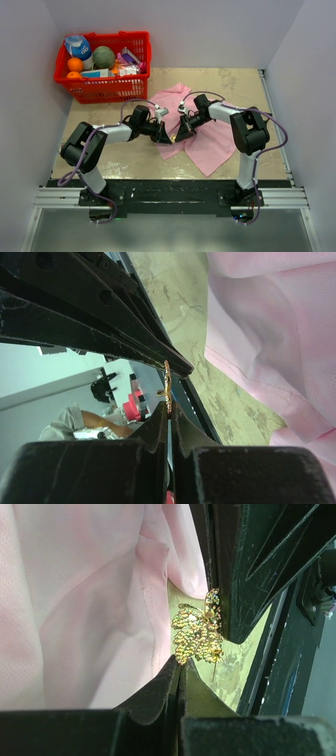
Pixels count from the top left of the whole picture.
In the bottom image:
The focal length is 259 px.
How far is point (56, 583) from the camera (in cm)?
15.0
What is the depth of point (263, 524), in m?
0.111
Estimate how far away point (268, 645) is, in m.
0.344
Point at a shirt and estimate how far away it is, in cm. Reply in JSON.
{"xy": [66, 577], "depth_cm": 15.4}
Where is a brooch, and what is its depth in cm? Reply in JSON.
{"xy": [197, 635], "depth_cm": 12.7}
